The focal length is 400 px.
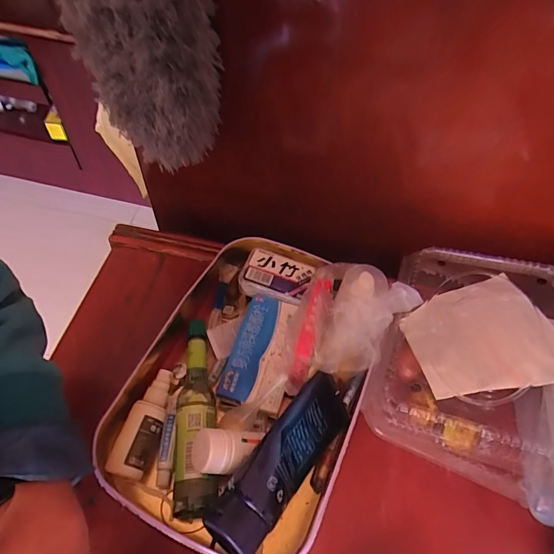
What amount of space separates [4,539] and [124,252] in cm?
34.2

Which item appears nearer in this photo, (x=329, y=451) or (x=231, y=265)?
(x=329, y=451)

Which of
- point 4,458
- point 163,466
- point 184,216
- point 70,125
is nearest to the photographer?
point 4,458

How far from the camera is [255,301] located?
45.1 centimetres

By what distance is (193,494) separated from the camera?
33.6 centimetres

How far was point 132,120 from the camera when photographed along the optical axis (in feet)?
1.170

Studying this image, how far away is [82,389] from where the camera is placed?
44.6 cm

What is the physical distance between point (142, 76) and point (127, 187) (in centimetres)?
125.1

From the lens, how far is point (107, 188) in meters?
1.483

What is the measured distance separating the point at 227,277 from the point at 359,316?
0.642ft

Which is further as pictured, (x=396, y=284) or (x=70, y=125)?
(x=70, y=125)

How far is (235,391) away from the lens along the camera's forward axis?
39.6 cm

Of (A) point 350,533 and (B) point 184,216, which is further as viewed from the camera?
(B) point 184,216

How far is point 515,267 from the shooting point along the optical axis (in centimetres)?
42.4

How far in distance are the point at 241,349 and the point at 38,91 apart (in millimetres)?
1088

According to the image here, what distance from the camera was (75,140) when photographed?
55.83 inches

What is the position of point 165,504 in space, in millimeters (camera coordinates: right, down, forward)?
(-102, 208, 364)

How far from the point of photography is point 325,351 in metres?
0.370

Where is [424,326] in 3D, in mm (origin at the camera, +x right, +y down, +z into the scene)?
(168, 57, 453)

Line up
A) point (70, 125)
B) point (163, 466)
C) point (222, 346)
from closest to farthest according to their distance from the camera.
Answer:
point (163, 466)
point (222, 346)
point (70, 125)

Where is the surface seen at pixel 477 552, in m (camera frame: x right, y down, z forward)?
(0.197, 0.270, 0.391)

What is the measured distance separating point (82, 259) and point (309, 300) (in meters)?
1.447

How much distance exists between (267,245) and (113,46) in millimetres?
248
